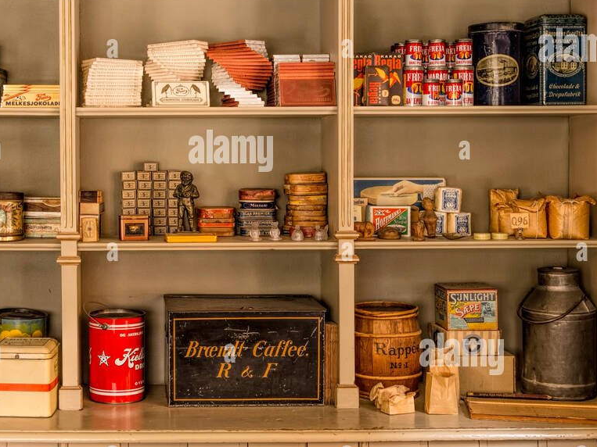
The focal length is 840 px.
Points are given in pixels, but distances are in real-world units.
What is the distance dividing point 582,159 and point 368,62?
3.17 ft

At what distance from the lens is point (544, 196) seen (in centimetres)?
344

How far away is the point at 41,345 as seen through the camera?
3.00m

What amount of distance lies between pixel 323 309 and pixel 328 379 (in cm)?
26

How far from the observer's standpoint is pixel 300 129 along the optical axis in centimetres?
343

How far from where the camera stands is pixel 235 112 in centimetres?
303

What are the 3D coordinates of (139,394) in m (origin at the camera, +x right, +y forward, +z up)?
(-0.60, 3.14, -0.64)

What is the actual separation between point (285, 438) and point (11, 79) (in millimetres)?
1773

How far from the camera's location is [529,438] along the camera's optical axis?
9.57 ft

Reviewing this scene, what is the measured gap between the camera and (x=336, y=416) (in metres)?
3.02

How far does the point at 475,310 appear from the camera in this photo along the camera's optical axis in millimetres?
3337

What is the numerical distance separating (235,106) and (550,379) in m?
1.55

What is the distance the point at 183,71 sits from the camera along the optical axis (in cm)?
317

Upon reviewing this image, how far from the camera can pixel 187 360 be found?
3060mm

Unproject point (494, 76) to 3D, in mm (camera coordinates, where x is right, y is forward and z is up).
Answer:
(729, 3197, 553)

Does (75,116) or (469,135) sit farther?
(469,135)

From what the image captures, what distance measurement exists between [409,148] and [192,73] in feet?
3.10

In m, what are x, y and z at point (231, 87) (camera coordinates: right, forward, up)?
(-0.25, 3.15, 0.51)

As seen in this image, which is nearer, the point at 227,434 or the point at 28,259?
the point at 227,434

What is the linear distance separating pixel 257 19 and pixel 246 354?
134 centimetres
